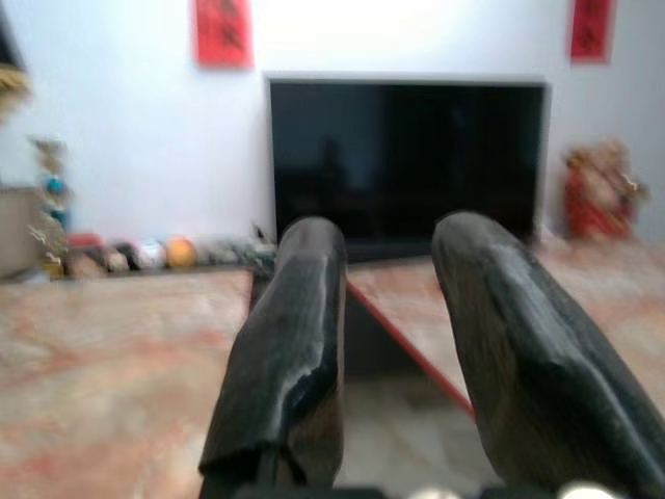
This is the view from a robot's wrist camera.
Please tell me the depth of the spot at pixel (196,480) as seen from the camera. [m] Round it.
Roughly 0.35 meters from the viewpoint.

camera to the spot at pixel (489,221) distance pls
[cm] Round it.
9 centimeters.

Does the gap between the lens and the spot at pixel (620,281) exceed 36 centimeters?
yep

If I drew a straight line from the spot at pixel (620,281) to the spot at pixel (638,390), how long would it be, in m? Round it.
I get 0.94 meters.

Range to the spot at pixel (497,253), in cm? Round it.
Roughly 7 centimeters from the viewpoint.

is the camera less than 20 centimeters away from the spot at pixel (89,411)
nope

